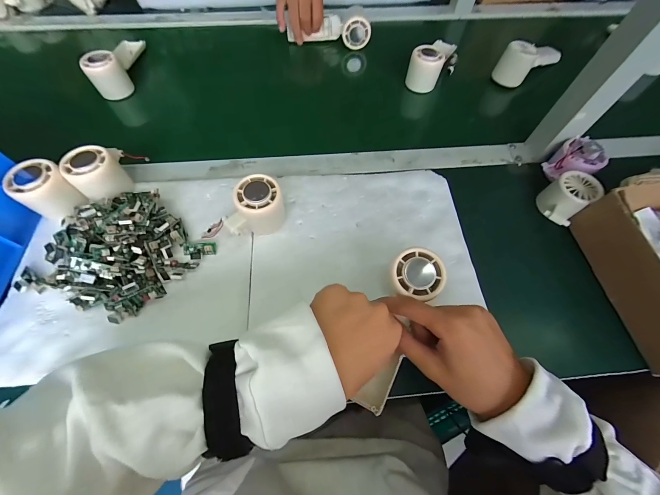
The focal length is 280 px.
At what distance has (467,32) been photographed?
64.7cm

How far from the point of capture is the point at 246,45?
0.74 meters

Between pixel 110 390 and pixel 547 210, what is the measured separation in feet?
1.59

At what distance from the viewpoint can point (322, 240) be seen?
35.7 cm

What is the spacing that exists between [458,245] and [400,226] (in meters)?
0.08

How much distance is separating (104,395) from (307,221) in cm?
26.0

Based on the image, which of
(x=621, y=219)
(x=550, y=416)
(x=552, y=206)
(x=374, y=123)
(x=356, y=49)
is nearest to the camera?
(x=550, y=416)

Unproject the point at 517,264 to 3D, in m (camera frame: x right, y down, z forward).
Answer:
(0.305, 0.028, 0.456)

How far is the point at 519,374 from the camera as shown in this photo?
225mm

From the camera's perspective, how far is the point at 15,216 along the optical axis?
1.097ft

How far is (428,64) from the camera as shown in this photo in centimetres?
45.9

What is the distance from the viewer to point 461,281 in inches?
13.46

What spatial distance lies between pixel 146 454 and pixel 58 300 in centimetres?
26.2

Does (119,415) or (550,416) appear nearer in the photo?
(119,415)

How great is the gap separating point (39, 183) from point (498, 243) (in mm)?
641

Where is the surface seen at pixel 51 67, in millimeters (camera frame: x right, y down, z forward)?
(-680, -440, 686)

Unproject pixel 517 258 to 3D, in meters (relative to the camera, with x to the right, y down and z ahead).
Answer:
(0.303, 0.018, 0.455)

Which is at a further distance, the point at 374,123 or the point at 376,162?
the point at 374,123

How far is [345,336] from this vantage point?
0.21 m

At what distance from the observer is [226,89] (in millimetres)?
833

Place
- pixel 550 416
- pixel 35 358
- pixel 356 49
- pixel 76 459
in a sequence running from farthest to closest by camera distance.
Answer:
pixel 356 49, pixel 35 358, pixel 550 416, pixel 76 459

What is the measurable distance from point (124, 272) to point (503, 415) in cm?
38.4

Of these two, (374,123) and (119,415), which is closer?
(119,415)
